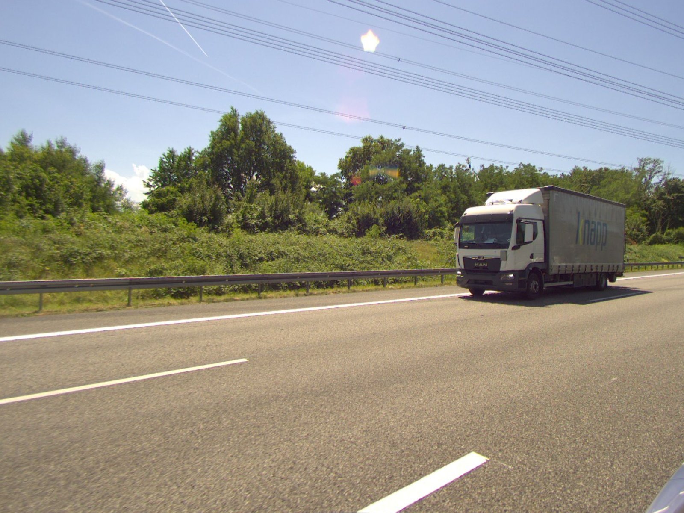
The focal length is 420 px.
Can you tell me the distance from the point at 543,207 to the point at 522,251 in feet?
6.77

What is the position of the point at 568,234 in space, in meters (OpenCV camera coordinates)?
(8.09, -0.74, 14.82)

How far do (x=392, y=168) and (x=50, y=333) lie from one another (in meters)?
51.5

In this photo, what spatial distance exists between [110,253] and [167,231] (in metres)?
2.61

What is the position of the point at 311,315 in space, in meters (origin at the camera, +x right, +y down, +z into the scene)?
(-0.70, 1.29, 9.68)

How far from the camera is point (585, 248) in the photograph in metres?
15.7

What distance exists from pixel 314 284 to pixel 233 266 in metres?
3.35

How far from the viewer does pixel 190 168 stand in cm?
4810

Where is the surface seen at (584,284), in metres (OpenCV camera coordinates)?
(9.32, 1.02, 15.98)

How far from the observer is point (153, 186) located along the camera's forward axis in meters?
47.6

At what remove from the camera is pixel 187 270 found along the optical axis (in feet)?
50.5

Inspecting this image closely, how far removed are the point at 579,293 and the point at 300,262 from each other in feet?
36.3

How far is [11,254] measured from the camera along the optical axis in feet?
44.8

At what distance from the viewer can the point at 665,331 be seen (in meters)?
7.81

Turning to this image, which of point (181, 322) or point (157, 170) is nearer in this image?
point (181, 322)

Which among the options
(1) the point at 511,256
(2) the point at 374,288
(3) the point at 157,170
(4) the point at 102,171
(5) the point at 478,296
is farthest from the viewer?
(3) the point at 157,170

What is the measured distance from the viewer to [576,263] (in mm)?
15256

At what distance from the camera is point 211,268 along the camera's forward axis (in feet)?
53.7

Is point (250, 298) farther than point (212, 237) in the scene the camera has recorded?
No

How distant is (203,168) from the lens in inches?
1805

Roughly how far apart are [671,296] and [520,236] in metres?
5.96

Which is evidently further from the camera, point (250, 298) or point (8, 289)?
point (250, 298)

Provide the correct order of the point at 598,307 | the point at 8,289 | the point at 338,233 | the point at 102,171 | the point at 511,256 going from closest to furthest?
the point at 8,289 < the point at 598,307 < the point at 511,256 < the point at 338,233 < the point at 102,171
